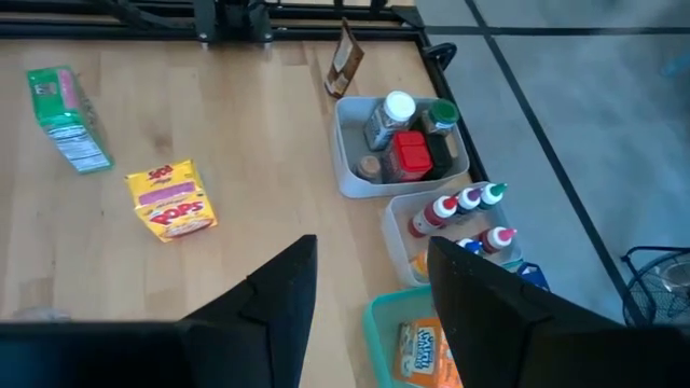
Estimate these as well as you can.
Prompt: Looking at this photo, what's the depth of the spot at pixel <301, 82> (cm)? Digits only.
Response: 61.6

Prompt: So which is further, the spot at pixel <495, 158> or the spot at pixel <83, 287>?
Response: spot at pixel <495, 158>

Prompt: From where this photo was taken, how far away is the spot at pixel <337, 160> (cm)? Digits only.
Response: 52.4

Prompt: Estimate depth: the spot at pixel <672, 65>. In cm, please. Digits only.
Response: 245.0

Prompt: How far is the spot at pixel <446, 111> from me, looking through this camera (cm)? Digits only.
Response: 51.7

Prompt: What is the distance between the camera and the spot at pixel <635, 124> (cm)? Digits only.
Response: 215.2

Prompt: Not the pixel distance, the real one: how far is the spot at pixel <337, 160> from the spot at pixel <301, 82> (cm)? Digits only.
Response: 18.4

